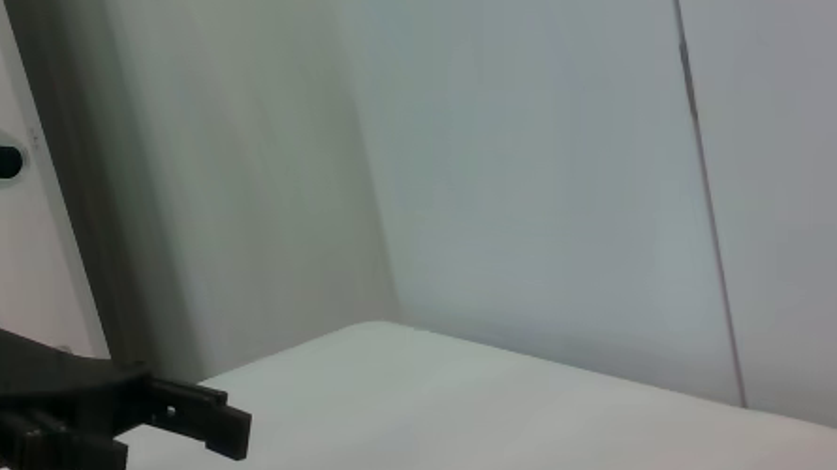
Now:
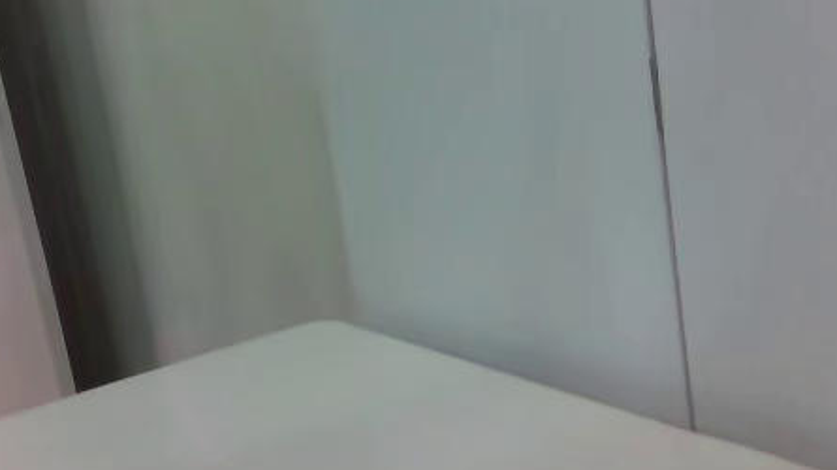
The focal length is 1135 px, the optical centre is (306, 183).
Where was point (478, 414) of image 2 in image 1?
[530, 404]
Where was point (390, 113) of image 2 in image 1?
[423, 114]
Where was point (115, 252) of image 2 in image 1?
[153, 267]
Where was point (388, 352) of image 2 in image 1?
[435, 349]
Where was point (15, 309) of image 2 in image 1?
[58, 328]
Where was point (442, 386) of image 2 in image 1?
[492, 378]
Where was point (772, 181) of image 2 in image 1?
[808, 159]
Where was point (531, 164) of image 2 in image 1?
[567, 156]
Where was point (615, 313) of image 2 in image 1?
[660, 297]
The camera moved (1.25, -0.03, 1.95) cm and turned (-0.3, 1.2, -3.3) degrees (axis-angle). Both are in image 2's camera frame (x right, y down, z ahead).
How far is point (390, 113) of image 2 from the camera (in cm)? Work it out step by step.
In image 1: (423, 114)
Lens distortion: small
Without the rotation = (423, 114) rotated by (0.3, -1.2, 3.3) degrees = (403, 114)
Parallax in x = 403 - 390 = 13 px
Pixels from centre = 403 - 306 = 97 px
Depth = (focal length * move right - pixels from centre * move ahead) / parallax = (1135 * 1.25 - 97 * 1.95) / 13 = (1418.75 - 189.15) / 13 = 1229.6 / 13 = 94.6 cm
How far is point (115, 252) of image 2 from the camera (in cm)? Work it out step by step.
In image 1: (153, 267)
Lens distortion: small
Without the rotation = (153, 267) rotated by (0.3, -1.2, 3.3) degrees = (124, 252)
Parallax in x = 124 - 115 = 9 px, too small to triangulate
Estimated depth ≈ 205.1 cm
